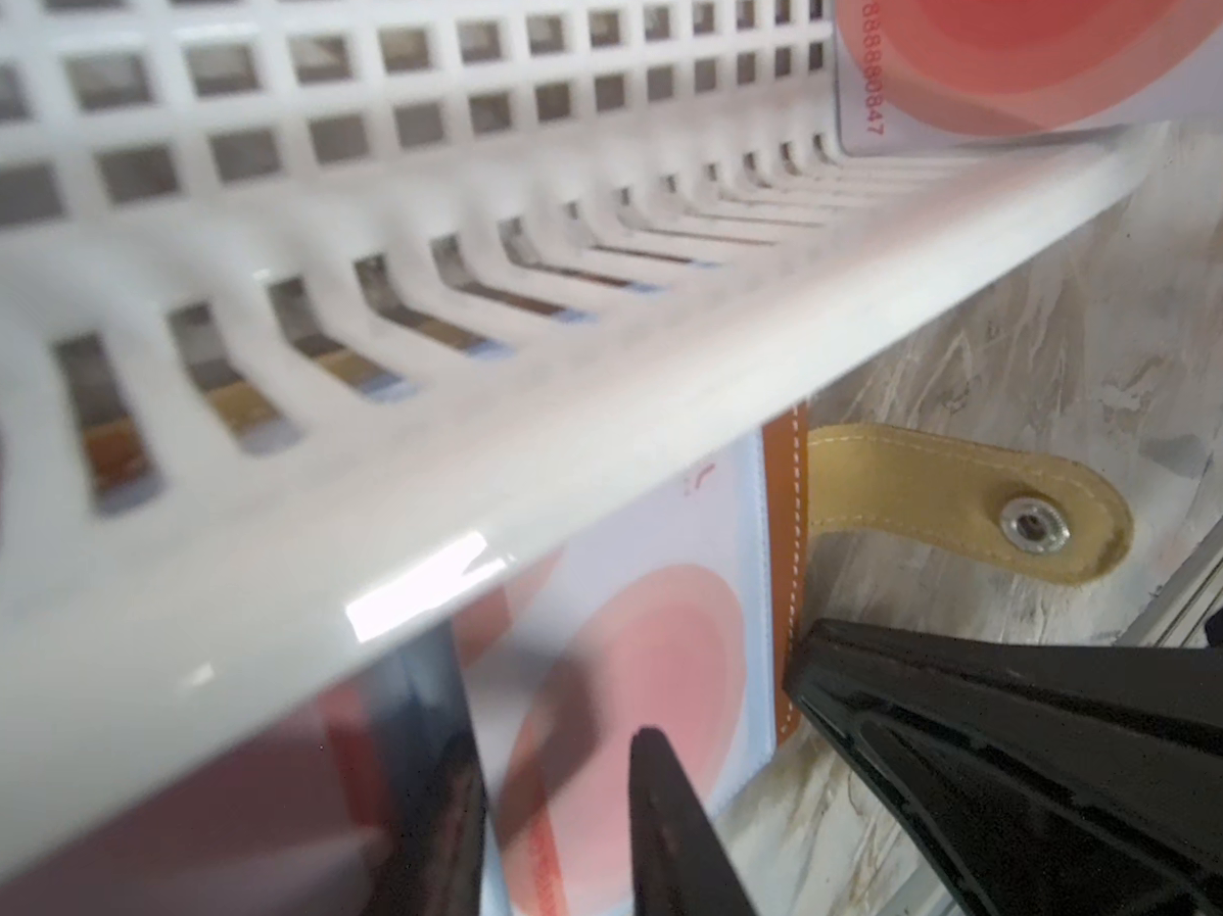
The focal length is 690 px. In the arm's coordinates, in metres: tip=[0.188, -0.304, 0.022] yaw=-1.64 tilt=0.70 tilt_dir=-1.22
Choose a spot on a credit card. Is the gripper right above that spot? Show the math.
Credit card: pixel (659, 654)
Going straight down, the gripper lands at: (544, 775)
Offset right in the picture ≈ 0.022 m
Offset up in the picture ≈ 0.009 m
Picture right, in the arm's axes = (cos(yaw), sin(yaw)) = (cos(-1.64), sin(-1.64)) = (-0.069, -0.998)
Picture up, in the arm's axes = (-sin(yaw), cos(yaw)) = (0.998, -0.069)
Move = offset right × picture right + offset up × picture up = 0.022 × (-0.069, -0.998) + 0.009 × (0.998, -0.069) = (0.007, -0.023) m
Target = tip + move = (0.188, -0.304) + (0.007, -0.023) = (0.195, -0.327) m
Distance to move = √(0.007² + (-0.023)²) = 0.024 m
Lined up (within 0.02 m)? 0.024 ≥ 0.02, so no
